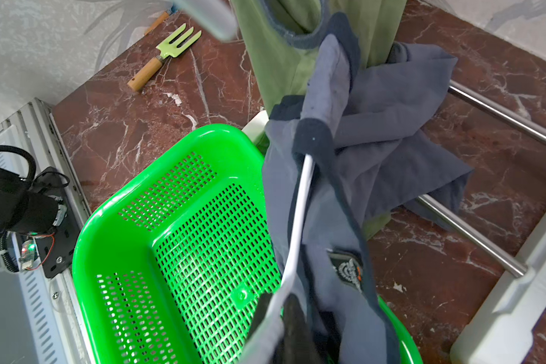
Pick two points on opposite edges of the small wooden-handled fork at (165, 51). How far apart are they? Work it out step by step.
Real size ≈ 18.8 cm
Edge pixels: (128, 85), (193, 28)
Apparent size = √((193 − 128)² + (85 − 28)²) = 86 px
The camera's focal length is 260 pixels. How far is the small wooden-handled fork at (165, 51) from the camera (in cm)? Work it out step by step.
Depth = focal length × real size / apparent size = 260 × 18.8 / 86 = 56.8 cm
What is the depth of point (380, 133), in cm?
29.8
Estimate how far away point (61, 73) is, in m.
0.613
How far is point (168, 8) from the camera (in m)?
0.673
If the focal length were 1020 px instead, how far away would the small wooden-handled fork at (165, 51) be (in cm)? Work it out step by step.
Depth = focal length × real size / apparent size = 1020 × 18.8 / 86 = 223.0 cm
